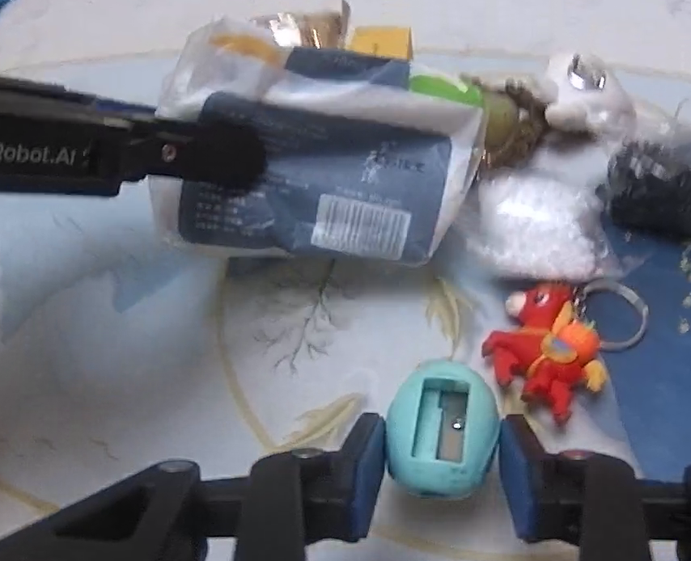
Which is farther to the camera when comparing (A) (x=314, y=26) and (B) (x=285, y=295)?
(A) (x=314, y=26)

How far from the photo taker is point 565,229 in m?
0.218

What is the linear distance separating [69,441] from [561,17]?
14.38 inches

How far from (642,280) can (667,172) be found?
0.045 metres

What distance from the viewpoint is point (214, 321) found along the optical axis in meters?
0.244

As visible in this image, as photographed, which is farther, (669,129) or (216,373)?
(669,129)

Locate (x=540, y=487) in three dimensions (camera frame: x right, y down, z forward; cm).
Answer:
(3.3, 3.6, 9.5)

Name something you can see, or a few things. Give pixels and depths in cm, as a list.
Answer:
- red dragon keychain (548, 354): 19.2 cm
- table (54, 317): 26.2 cm
- teal pencil sharpener (445, 439): 13.2 cm

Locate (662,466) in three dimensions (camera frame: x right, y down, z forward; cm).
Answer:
(10.4, 6.3, 17.5)

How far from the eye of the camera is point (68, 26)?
473mm

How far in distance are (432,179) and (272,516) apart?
5.71 inches

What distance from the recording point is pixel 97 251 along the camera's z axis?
0.282 m

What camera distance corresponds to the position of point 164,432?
0.710 ft

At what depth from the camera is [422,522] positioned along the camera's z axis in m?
0.181

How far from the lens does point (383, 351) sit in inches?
8.75

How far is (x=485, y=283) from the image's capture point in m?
0.232

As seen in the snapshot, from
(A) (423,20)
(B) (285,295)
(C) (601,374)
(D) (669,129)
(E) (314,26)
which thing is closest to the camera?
(C) (601,374)

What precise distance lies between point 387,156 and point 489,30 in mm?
201
